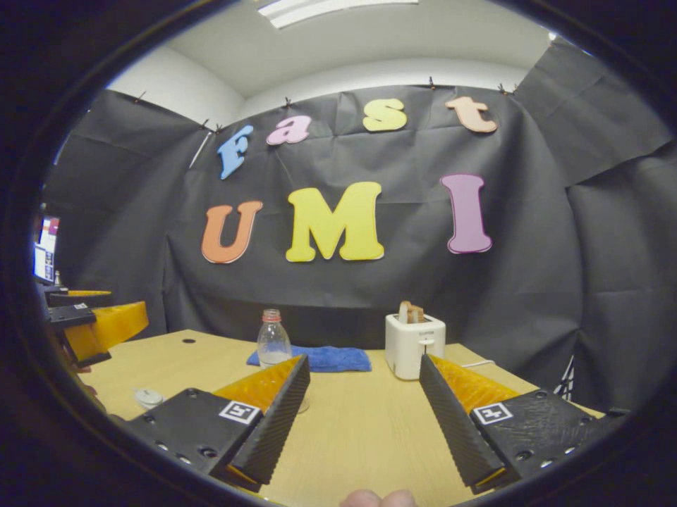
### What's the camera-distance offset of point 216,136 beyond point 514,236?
~0.798 m

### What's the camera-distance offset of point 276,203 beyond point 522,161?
~0.367 m

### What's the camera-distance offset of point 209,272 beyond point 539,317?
~0.471 m

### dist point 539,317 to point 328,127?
~1.309 m

